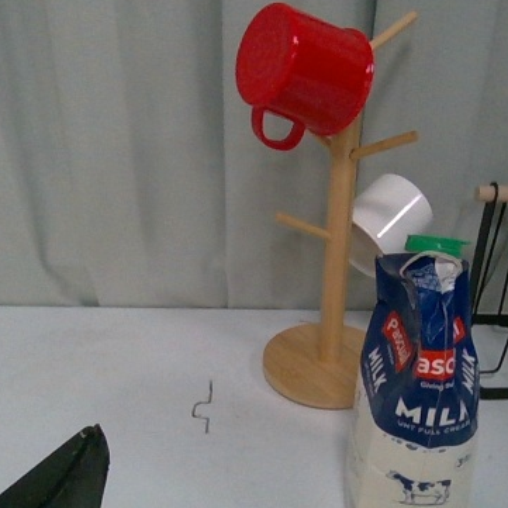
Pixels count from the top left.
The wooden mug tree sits four hundred thirty millimetres from the gripper's fingertips.
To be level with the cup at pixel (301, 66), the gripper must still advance three hundred three millimetres.
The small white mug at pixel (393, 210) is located four hundred millimetres from the end effector's fingertips.
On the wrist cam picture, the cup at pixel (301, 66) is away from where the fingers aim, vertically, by twenty-eight millimetres up.
